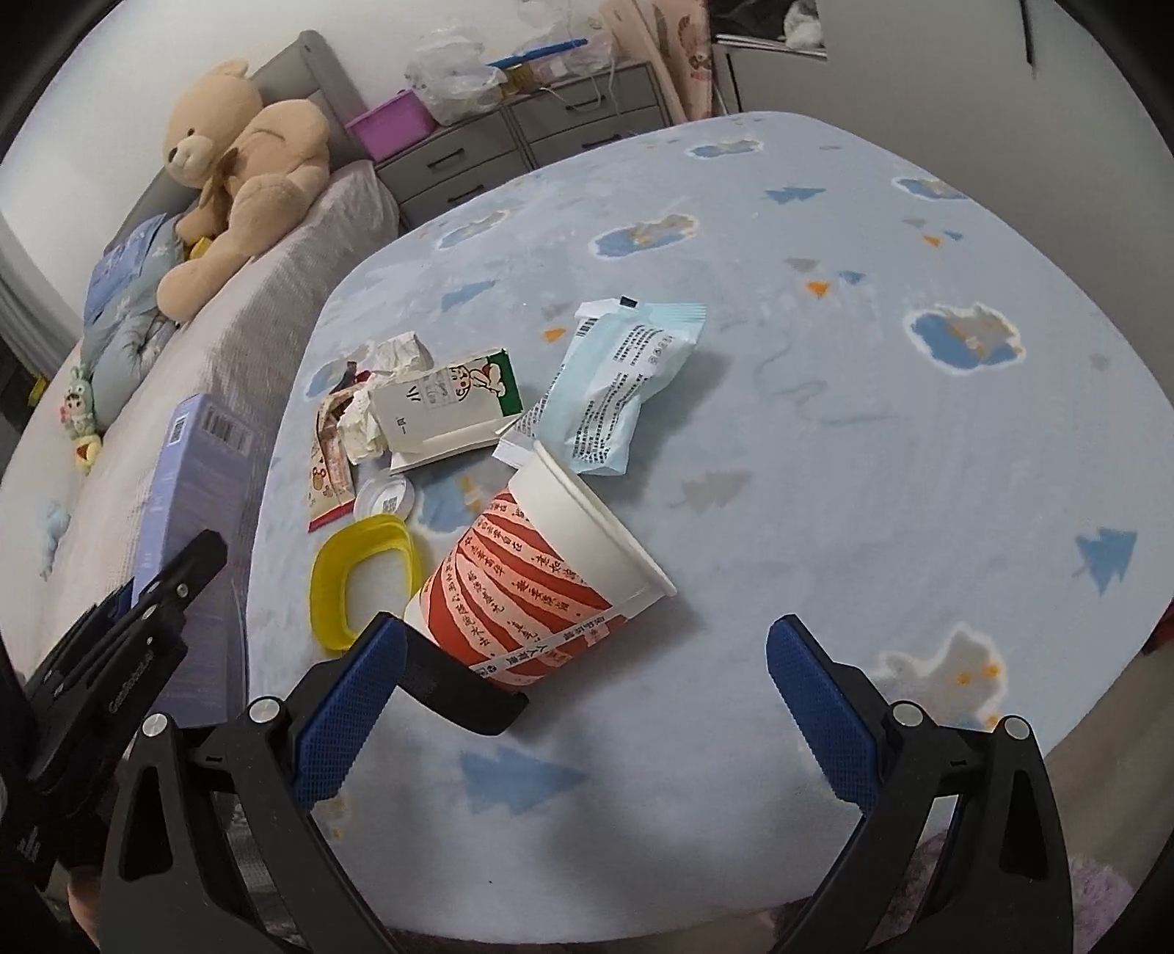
Is the gripper opening of 0.9 in wide enough to fit around the paper cup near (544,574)? Return a boolean. Answer: false
depth check: moving the dresser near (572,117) to the paper cup, does it go closer to the camera or farther from it? Answer: closer
If the dresser were slid to the paper cup, which way would it move in the image, down or up? Answer: down
